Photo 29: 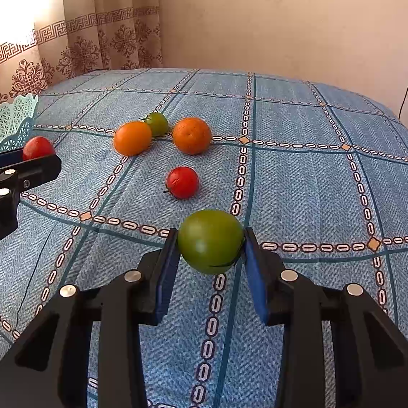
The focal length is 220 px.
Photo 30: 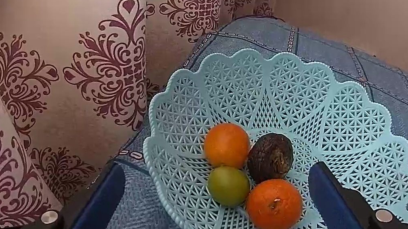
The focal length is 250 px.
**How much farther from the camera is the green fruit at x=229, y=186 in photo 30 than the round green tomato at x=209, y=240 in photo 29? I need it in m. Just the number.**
0.059

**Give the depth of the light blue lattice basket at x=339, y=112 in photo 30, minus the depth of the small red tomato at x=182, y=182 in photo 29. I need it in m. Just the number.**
0.050

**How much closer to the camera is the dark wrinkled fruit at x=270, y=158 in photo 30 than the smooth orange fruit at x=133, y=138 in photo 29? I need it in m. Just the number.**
0.041

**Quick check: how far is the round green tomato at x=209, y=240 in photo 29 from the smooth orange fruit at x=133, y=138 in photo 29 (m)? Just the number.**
0.160

